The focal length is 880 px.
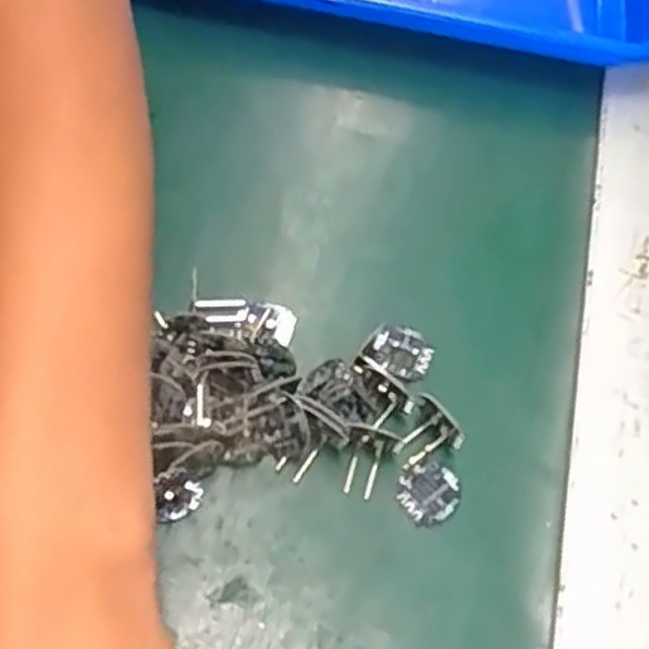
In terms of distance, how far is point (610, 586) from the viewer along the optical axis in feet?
1.07

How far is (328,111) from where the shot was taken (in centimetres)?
43.0

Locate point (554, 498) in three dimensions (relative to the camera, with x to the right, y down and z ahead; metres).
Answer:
(0.087, 0.066, 0.340)

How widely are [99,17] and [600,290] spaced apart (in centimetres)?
23.8

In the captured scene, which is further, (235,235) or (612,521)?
(235,235)

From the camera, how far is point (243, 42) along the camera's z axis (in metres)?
0.45

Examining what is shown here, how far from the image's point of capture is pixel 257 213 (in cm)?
39.1

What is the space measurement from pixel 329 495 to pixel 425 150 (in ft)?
0.59

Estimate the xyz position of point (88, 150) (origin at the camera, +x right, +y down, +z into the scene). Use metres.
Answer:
(-0.074, -0.055, 0.274)

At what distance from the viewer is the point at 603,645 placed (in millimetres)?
315

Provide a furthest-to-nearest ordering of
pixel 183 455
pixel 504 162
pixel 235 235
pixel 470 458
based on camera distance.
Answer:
pixel 504 162 > pixel 235 235 > pixel 470 458 > pixel 183 455

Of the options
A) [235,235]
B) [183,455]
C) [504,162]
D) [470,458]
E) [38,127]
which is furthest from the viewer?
[504,162]

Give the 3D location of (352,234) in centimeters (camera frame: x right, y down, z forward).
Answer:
(1.2, -4.0, 39.1)

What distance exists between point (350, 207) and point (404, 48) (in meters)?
0.11

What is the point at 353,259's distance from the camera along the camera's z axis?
385 millimetres

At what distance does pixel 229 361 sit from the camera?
330 mm

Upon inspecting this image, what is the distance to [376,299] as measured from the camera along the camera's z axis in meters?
0.37

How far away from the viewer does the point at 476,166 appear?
418mm

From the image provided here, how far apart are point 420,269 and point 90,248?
164 mm

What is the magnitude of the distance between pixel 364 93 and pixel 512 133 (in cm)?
7.6

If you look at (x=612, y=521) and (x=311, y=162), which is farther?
(x=311, y=162)

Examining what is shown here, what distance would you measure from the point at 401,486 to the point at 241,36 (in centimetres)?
25.0

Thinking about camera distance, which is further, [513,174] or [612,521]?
[513,174]
